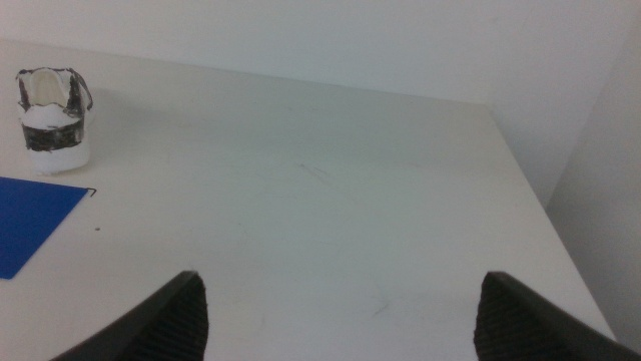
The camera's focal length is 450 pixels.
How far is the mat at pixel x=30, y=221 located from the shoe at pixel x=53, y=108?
9.2 cm
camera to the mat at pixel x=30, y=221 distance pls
33.4 cm
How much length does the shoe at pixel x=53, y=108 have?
8.4 cm
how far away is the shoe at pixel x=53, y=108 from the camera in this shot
36.3 cm
